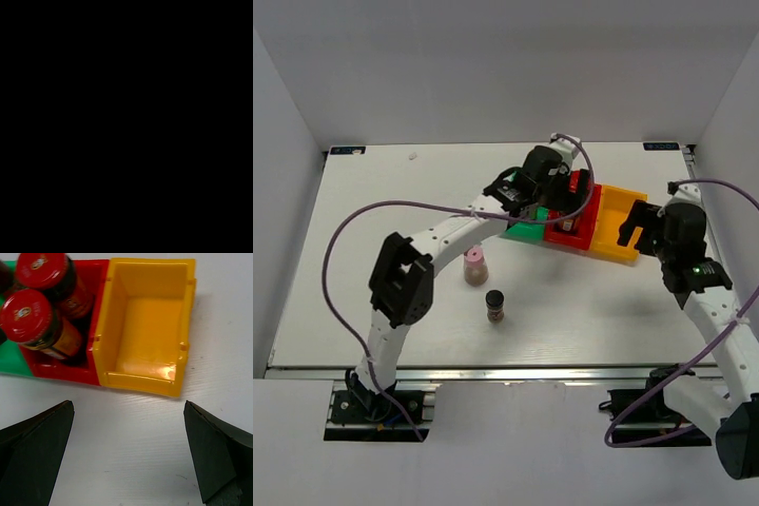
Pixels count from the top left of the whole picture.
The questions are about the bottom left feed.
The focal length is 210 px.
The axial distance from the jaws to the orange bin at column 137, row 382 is 10 centimeters.
